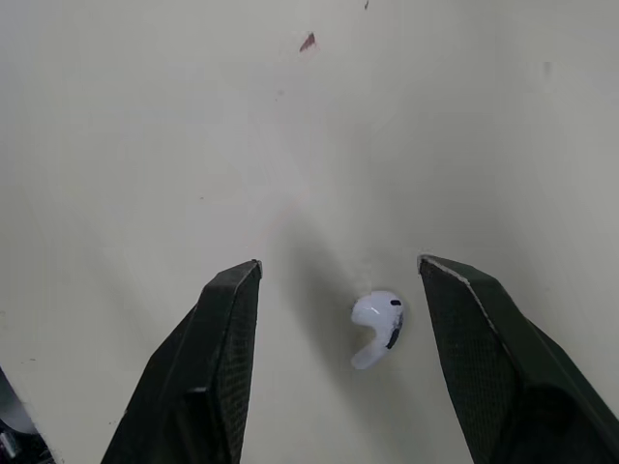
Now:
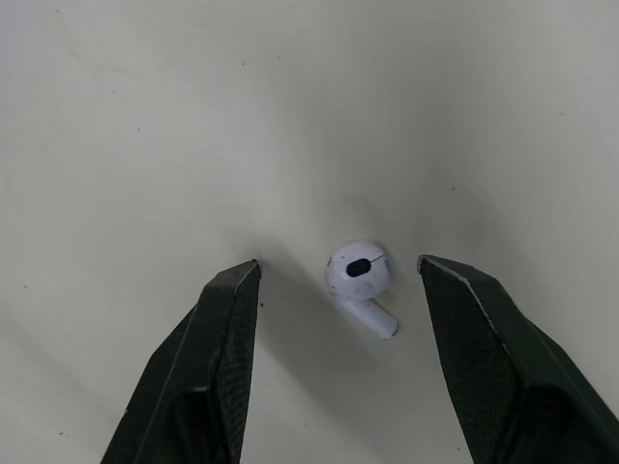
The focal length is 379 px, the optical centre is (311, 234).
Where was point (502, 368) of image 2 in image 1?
on the gripper
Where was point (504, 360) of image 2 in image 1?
on the gripper
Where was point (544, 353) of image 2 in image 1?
on the gripper
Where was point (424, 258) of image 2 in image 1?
on the gripper
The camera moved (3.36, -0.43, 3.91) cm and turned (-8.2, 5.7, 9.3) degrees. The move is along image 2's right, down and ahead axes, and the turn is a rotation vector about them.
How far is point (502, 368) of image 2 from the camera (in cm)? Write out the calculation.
Same point in image 1: it moves with the camera, so can't triangulate
Depth ~ 6.3 cm
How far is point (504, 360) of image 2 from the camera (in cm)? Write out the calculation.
Same point in image 1: it moves with the camera, so can't triangulate
Depth ~ 6.3 cm
